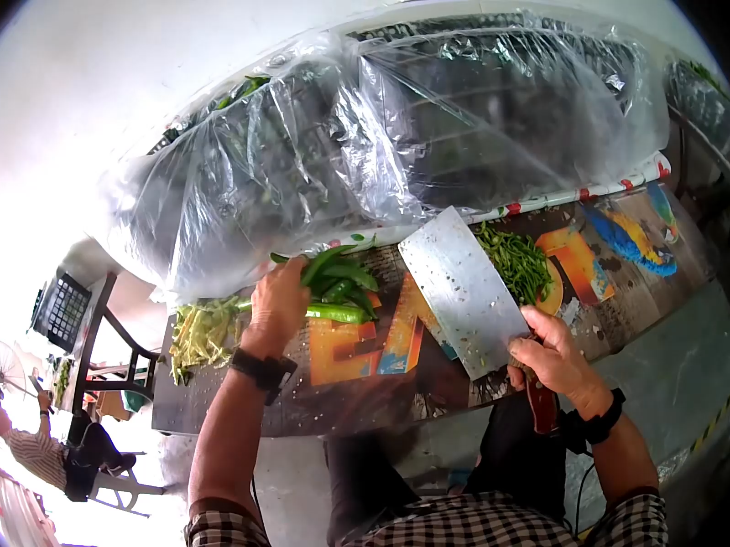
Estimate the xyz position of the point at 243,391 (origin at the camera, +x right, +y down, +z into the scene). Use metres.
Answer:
(-0.124, 0.121, 0.250)

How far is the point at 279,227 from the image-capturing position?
46.1 cm

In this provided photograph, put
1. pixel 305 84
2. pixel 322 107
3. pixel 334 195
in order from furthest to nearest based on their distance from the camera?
pixel 334 195
pixel 322 107
pixel 305 84

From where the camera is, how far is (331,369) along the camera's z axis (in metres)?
0.356

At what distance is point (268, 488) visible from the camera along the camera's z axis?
85.4 centimetres

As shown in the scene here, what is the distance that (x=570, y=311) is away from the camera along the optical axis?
29.4cm

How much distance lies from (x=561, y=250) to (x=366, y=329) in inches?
12.27

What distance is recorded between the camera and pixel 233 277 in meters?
0.457

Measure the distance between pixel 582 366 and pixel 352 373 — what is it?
0.275 metres

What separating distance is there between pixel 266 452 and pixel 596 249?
129.5 centimetres

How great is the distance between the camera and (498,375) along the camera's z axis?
28.7 cm

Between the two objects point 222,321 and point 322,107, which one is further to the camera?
point 222,321

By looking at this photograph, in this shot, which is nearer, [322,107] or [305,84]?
[305,84]

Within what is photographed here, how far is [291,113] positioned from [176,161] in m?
0.173

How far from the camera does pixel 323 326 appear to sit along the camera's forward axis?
0.398 meters

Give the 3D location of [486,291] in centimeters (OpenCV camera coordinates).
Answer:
(12.8, 1.8, 27.6)

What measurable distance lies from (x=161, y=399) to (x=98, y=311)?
842 millimetres

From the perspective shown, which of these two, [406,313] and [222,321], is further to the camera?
[222,321]

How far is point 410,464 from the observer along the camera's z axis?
82.3 centimetres

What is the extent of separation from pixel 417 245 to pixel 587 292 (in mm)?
255

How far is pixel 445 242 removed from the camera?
29.5 centimetres

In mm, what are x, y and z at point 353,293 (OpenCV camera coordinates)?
(-16, 28, 402)

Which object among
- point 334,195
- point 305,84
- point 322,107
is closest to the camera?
point 305,84
